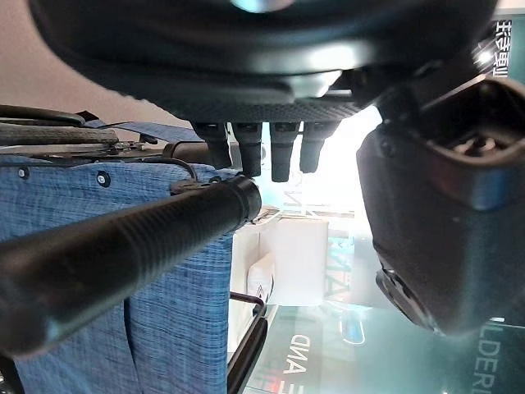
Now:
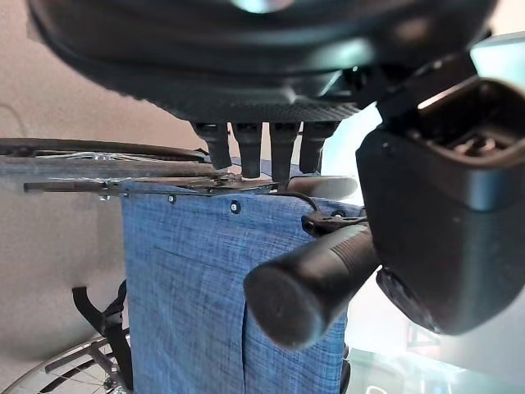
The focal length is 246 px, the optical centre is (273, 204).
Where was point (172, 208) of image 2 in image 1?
[26, 185]
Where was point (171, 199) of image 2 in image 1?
[21, 173]
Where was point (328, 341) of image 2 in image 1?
[211, 311]
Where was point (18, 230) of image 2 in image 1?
out of view
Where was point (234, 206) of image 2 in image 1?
[101, 178]
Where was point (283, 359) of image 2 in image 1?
[170, 337]
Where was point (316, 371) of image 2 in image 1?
[201, 342]
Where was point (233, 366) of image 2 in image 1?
[121, 353]
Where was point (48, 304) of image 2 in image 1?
out of view
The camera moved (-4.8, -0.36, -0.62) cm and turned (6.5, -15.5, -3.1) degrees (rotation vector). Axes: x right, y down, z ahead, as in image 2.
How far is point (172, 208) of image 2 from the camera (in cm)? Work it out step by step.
Match in image 1: (26, 185)
Lens distortion: small
Without the rotation = (26, 185) rotated by (-6.5, 15.5, 3.1) degrees = (134, 205)
Shift in x = 134 - 172 = -38 px
Pixels from centre = 134 - 273 = -139 px
Depth = (focal length · move right - pixels from centre · move ahead) / shift = (246 · (-4.8) - (-139) · (-0.62)) / (-38) = (-1180.8 - 86.18) / (-38) = -1266.98 / (-38) = 33.3 cm
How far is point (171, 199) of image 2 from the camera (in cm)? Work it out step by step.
Match in image 1: (21, 173)
Lens distortion: small
Without the rotation = (21, 173) rotated by (-6.5, 15.5, 3.1) degrees = (132, 195)
Shift in x = 132 - 171 = -39 px
Pixels from centre = 132 - 273 = -141 px
Depth = (focal length · move right - pixels from centre · move ahead) / shift = (246 · (-4.8) - (-141) · (-0.62)) / (-39) = (-1180.8 - 87.42) / (-39) = -1268.22 / (-39) = 32.5 cm
